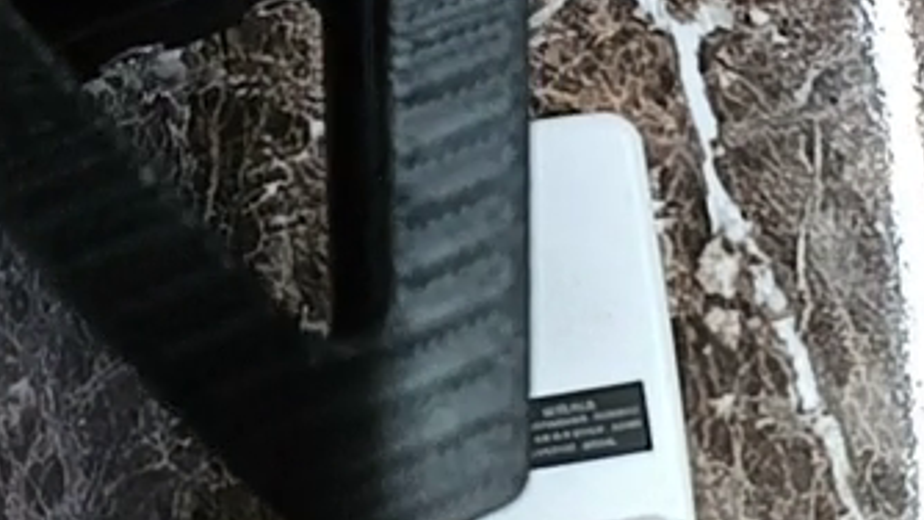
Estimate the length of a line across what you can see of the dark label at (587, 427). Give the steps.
Actual span ≈ 1.7 cm
Edges: (582, 391), (593, 459)
Apparent span = √((593 - 582)² + (459 - 391)²) = 69 px
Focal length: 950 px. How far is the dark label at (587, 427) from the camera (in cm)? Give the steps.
Distance from the camera = focal length × actual span / apparent span = 950 × 1.7 / 69 = 23.4 cm
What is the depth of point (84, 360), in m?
0.267
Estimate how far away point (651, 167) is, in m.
0.236
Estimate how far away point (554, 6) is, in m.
0.245
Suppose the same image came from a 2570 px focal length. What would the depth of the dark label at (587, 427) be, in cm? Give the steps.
Distance from the camera = focal length × actual span / apparent span = 2570 × 1.7 / 69 = 63.3 cm
